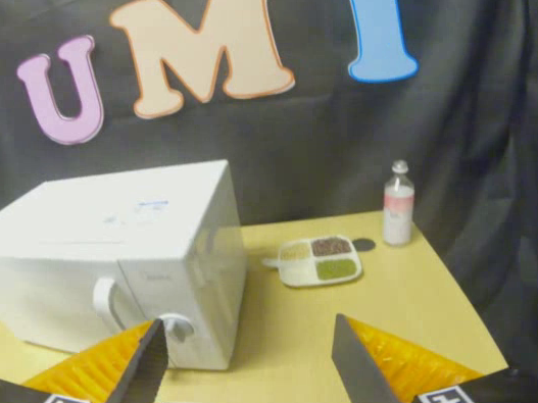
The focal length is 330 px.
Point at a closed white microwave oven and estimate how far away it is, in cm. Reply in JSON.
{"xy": [120, 274], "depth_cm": 32.7}
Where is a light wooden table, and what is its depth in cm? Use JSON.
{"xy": [304, 386], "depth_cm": 35.8}
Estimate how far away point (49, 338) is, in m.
0.427
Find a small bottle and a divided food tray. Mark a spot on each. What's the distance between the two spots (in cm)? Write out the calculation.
Small bottle: pixel (398, 202), depth: about 56.7 cm
Divided food tray: pixel (318, 261), depth: about 60.9 cm
Offset in the image plane: about 19.8 cm
Depth offset = 60.9 - 56.7 = 4.2 cm
Distance = sqrt(offset in the image plane^2 + depth offset^2) = sqrt(19.8^2 + 4.2^2) = 20.2 cm
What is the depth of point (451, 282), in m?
0.468
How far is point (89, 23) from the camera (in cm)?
61.6
